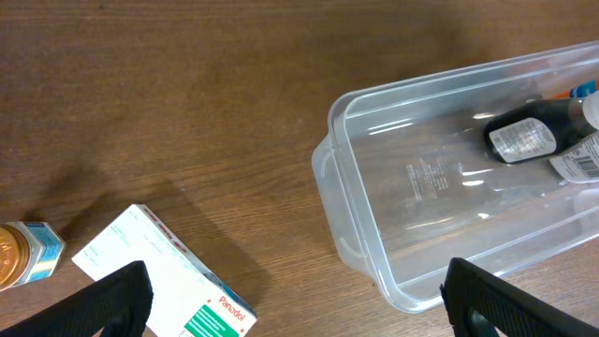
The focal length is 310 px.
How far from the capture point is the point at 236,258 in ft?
0.80

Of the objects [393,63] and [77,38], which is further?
[393,63]

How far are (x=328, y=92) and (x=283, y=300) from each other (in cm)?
19.0

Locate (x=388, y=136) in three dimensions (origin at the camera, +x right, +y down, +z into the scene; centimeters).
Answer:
(8.5, -3.2, 29.5)

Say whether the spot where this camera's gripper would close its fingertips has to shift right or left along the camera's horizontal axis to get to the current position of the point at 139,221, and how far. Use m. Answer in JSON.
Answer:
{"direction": "left", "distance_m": 0.110}

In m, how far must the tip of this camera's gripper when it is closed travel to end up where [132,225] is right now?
0.16

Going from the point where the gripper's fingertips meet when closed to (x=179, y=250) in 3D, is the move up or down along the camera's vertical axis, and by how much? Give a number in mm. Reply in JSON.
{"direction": "down", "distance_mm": 23}

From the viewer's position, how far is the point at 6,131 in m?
0.23

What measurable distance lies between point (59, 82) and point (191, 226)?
15.6cm

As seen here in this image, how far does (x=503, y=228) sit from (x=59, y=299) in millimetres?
388

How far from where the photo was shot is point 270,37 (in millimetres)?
289

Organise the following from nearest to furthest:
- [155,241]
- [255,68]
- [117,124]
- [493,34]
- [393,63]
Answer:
1. [155,241]
2. [117,124]
3. [255,68]
4. [393,63]
5. [493,34]

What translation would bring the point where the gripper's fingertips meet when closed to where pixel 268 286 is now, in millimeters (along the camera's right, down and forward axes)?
(-26, 62, 151)

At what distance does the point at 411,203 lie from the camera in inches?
11.31

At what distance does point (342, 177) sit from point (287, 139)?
10.5 cm

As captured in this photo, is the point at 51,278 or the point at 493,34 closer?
the point at 51,278

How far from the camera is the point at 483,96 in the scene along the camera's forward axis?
0.924 feet

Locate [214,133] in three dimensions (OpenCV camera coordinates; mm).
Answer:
(-74, -31, 260)

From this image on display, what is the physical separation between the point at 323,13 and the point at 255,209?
0.21m

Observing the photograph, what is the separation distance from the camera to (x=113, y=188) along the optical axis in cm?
23.5

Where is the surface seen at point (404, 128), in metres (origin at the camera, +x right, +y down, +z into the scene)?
(0.103, -0.040, 0.301)

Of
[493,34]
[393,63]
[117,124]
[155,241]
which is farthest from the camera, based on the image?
[493,34]

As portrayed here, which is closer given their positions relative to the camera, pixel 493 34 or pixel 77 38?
pixel 77 38

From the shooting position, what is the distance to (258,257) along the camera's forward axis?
24.9 centimetres

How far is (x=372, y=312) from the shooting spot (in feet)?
0.85

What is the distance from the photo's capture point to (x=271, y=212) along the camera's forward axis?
258mm
